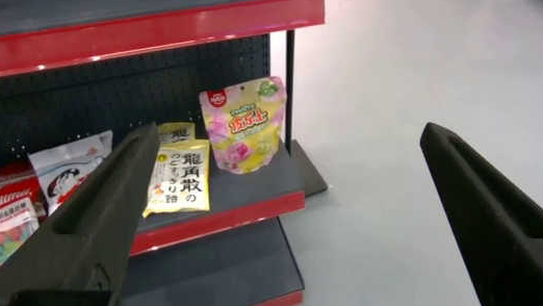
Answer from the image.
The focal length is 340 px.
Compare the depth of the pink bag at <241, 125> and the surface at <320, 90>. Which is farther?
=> I'd go with the surface at <320, 90>.
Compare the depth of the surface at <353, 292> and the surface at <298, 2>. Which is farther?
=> I'd go with the surface at <353, 292>.
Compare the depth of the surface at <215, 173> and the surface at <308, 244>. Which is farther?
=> I'd go with the surface at <308, 244>.
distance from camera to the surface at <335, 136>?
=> Somewhere near 171 centimetres.
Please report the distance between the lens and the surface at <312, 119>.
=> I'd estimate 179 centimetres.
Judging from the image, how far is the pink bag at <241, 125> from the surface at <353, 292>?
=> My estimate is 79 centimetres.
